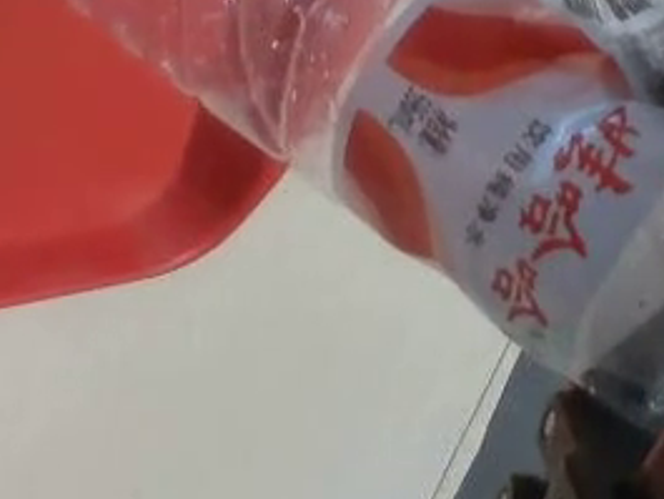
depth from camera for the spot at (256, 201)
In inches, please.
17.6 inches
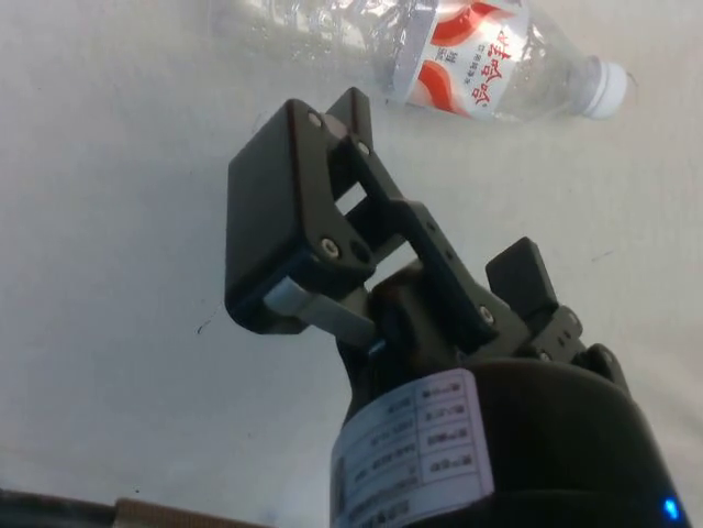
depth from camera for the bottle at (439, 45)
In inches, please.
13.2 inches
